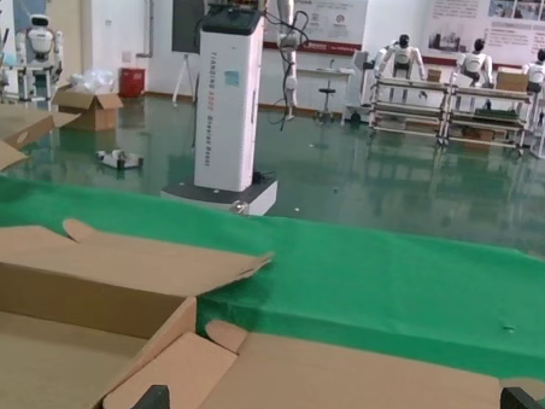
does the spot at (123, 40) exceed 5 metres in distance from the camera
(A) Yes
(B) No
A
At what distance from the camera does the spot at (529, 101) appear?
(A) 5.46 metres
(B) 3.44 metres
A
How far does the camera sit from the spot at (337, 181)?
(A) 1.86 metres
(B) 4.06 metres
B
